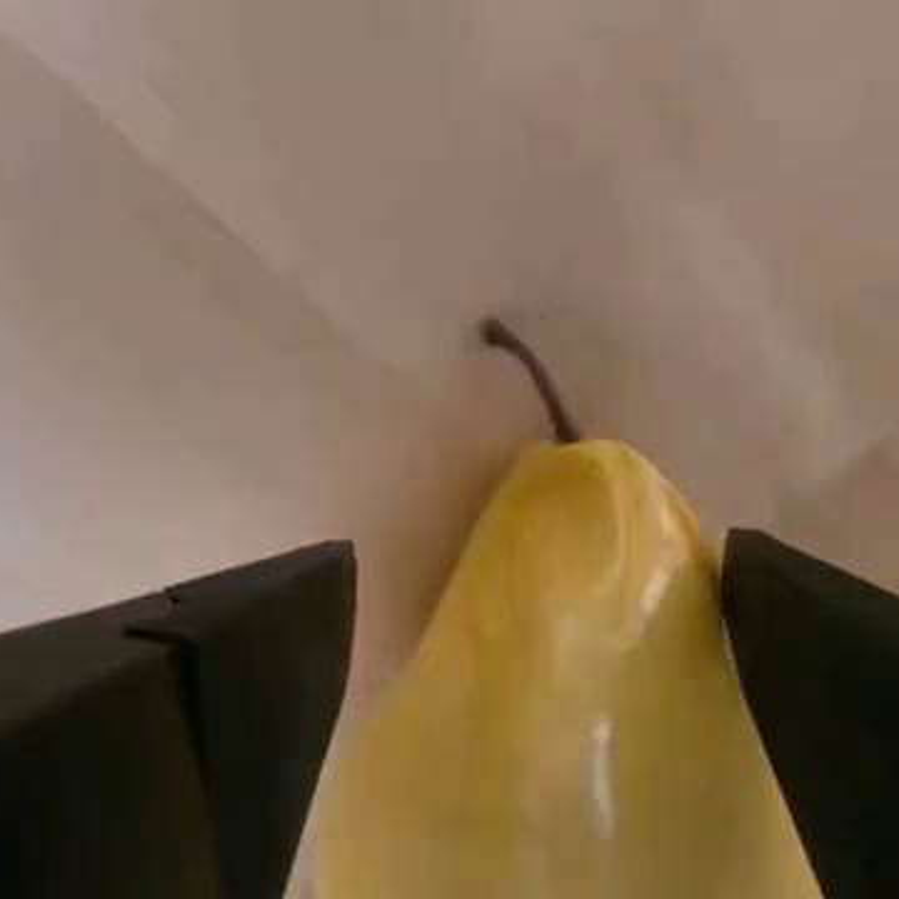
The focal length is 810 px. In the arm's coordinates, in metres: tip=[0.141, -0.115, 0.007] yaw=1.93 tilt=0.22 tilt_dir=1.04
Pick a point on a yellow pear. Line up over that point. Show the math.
Yellow pear: pixel (573, 675)
Spot straight below the gripper: (532, 589)
Gap right in the picture ≈ 0.003 m
Gap up in the picture ≈ -0.006 m
Picture right, in the arm's axes = (cos(yaw), sin(yaw)) = (cos(1.93), sin(1.93)) = (-0.352, 0.936)
Picture up, in the arm's axes = (-sin(yaw), cos(yaw)) = (-0.936, -0.352)
Move = gap right × picture right + gap up × picture up = 0.003 × (-0.352, 0.936) + (-0.006) × (-0.936, -0.352) = (0.005, 0.005) m
Target = tip + move = (0.141, -0.115) + (0.005, 0.005) = (0.146, -0.110) m
Length of the move = √(0.005² + 0.005²) = 0.007 m
Lined up already (within 0.02 m)? 0.007 < 0.02, so yes
